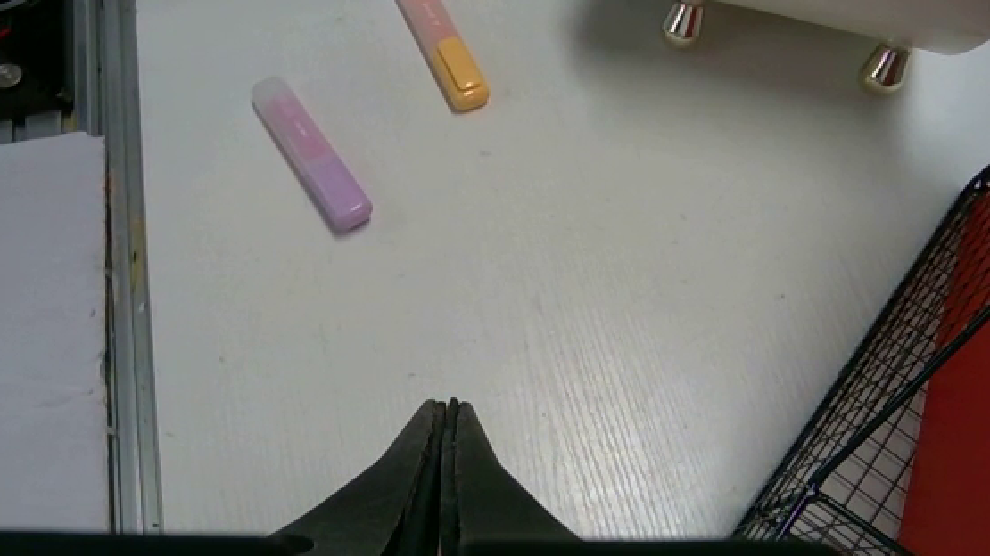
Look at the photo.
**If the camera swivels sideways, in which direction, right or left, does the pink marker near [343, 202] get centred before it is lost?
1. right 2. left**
2

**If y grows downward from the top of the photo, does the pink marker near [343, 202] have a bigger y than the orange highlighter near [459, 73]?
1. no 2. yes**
2

